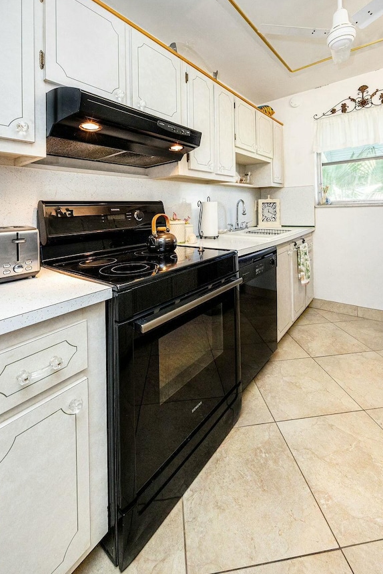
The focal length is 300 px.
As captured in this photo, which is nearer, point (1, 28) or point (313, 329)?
point (1, 28)

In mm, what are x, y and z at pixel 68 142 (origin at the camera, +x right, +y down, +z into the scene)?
(-570, -672, 1381)

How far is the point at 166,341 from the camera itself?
1.14 m

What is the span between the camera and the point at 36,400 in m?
0.78

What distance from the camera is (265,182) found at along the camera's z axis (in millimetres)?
3273

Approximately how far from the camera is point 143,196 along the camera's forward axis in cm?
206

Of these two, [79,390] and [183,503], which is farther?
[183,503]

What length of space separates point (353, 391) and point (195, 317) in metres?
1.38

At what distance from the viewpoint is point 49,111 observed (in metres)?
1.18

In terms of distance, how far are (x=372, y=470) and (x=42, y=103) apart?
2.13 meters

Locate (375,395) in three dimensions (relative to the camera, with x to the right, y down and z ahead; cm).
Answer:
(120, 71, 192)

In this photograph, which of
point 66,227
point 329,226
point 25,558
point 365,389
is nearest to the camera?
point 25,558

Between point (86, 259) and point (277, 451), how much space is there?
139 centimetres

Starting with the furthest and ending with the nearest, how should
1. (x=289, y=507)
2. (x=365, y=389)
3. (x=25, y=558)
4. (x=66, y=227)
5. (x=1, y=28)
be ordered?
1. (x=365, y=389)
2. (x=66, y=227)
3. (x=289, y=507)
4. (x=1, y=28)
5. (x=25, y=558)

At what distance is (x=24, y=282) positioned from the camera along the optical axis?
1.05 metres

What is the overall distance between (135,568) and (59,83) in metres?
1.82

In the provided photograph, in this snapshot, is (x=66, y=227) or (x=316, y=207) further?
(x=316, y=207)

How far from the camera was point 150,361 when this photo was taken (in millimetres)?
1050

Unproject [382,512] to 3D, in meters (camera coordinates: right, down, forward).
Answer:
(0.76, 0.90, 1.18)

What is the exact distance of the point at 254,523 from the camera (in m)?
1.17

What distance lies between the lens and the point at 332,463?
4.67 feet

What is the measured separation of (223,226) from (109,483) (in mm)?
2481

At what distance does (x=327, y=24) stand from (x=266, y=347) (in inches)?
92.9
